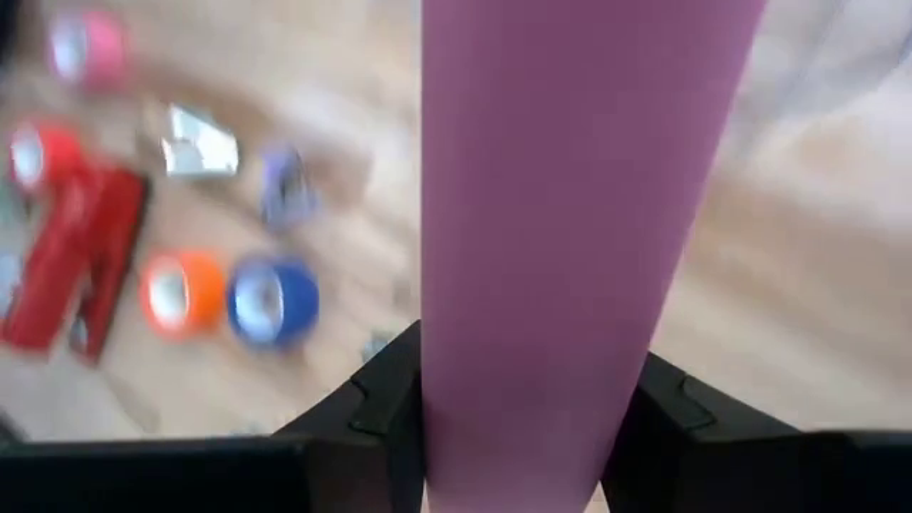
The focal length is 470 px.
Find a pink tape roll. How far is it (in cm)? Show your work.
Location: (87, 49)
Endpoints: (49, 50), (124, 50)
Size in the image = 124 - 49 = 75 px
Physical size ~ 6.6 cm
Distance from the camera = focal length * physical size / size in the image = 470 * 6.6 / 75 = 41.4 cm
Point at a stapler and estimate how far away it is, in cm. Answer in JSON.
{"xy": [77, 262], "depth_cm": 36.1}
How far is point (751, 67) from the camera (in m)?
0.231
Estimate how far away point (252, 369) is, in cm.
34.7
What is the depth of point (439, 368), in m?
0.068
